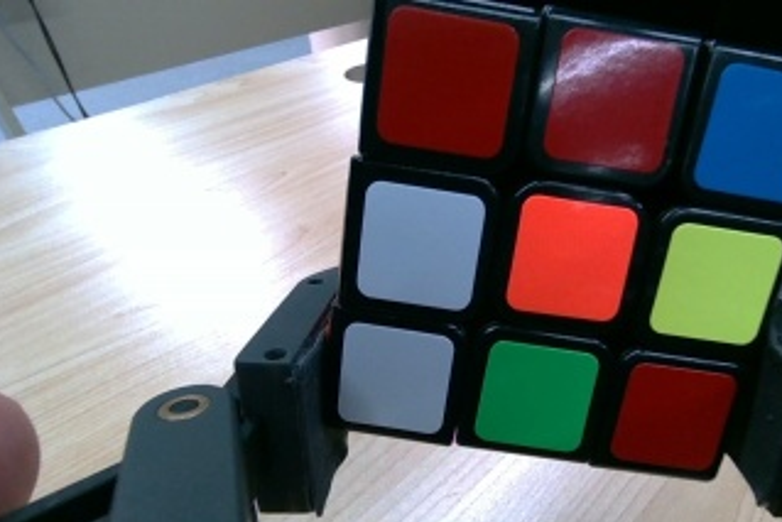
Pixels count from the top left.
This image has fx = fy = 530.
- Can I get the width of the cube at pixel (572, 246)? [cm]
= 1.7
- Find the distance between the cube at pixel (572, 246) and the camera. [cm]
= 7.7
